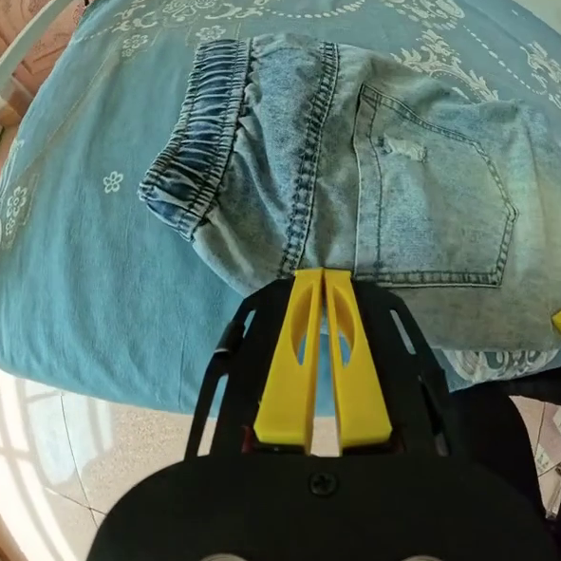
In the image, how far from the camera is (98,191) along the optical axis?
23.4cm

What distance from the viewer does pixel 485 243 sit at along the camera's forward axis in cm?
21.7

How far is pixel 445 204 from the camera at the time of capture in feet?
0.704

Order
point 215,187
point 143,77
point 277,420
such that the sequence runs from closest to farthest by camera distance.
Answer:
point 277,420
point 215,187
point 143,77

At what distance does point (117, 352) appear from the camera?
213 mm

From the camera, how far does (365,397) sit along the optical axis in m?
0.068

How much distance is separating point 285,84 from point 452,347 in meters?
0.269

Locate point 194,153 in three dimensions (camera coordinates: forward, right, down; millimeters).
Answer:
(192, -70, -98)

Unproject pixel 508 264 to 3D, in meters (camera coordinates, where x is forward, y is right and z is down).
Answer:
(0.213, 0.237, -0.018)

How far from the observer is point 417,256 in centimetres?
19.6

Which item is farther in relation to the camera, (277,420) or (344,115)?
(344,115)

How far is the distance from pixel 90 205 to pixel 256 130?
18.3cm

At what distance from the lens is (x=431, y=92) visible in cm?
22.8

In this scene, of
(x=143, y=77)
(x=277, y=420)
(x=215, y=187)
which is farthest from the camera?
(x=143, y=77)

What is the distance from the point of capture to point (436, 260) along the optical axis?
19.8cm

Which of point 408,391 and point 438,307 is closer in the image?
point 408,391

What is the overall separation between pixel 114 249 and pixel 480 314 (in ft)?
1.140

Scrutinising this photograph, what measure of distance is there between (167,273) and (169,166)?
0.088 metres

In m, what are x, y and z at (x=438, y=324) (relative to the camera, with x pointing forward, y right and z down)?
(0.195, 0.130, 0.037)

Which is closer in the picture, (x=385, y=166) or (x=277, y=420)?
(x=277, y=420)

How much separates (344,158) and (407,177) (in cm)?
6.0

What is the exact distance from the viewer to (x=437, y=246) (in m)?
0.199

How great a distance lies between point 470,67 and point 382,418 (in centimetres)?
50.7
